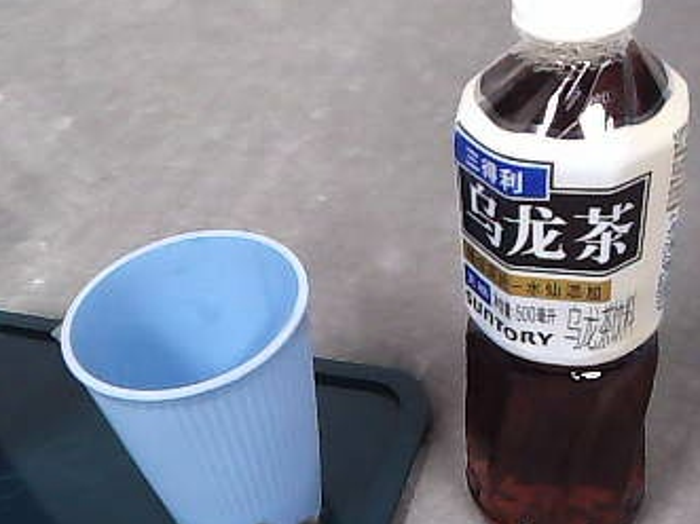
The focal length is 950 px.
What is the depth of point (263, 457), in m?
0.311
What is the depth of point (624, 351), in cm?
27.2
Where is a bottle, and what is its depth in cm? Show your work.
Location: (572, 127)
Opposite edges: (462, 239), (668, 259)
Size in the image = sqrt((668 - 462)**2 + (259 - 239)**2) = 207 px
Physical size ~ 5.4 cm
Distance = focal length * physical size / size in the image = 950 * 5.4 / 207 = 24.8 cm
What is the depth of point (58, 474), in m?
0.409
